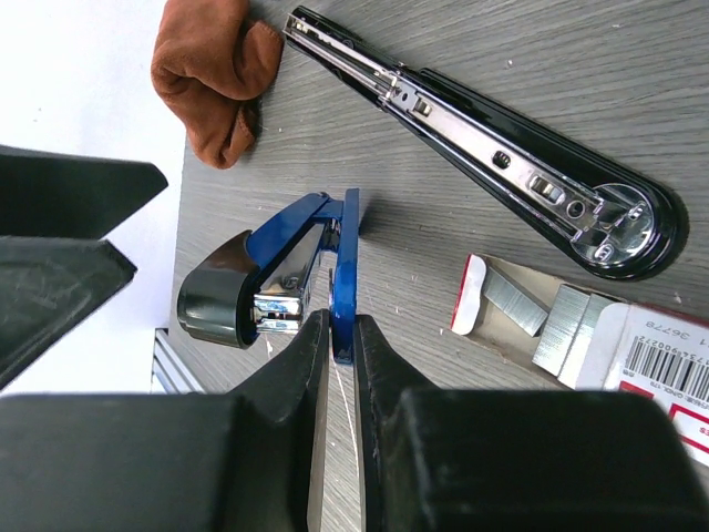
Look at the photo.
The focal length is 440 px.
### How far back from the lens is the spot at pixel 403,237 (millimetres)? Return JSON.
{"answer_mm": 248}

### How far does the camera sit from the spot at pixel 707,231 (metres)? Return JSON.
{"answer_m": 0.137}

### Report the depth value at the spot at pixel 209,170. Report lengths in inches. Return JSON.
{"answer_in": 20.3}

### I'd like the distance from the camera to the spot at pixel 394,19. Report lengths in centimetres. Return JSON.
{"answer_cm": 26.0}

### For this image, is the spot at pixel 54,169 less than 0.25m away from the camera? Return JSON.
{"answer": true}

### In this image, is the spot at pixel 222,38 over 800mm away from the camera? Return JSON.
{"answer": false}

